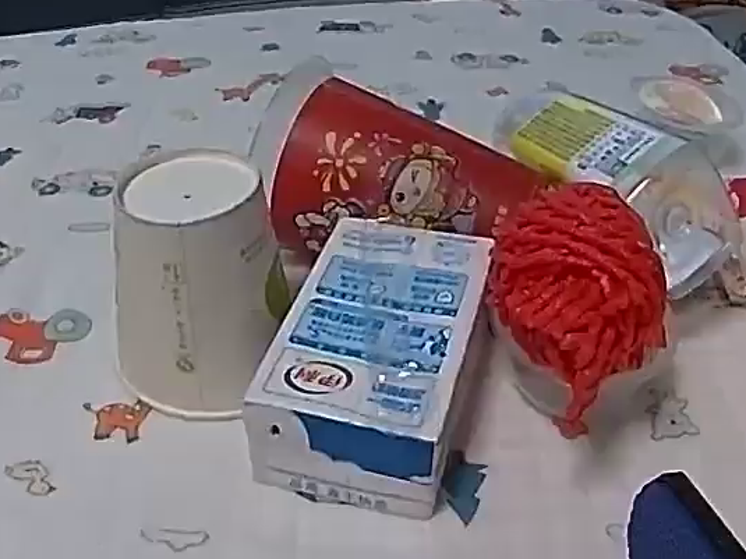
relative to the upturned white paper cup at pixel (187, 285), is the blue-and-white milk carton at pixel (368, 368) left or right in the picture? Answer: Right
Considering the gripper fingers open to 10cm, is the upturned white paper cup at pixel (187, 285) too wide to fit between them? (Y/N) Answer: N
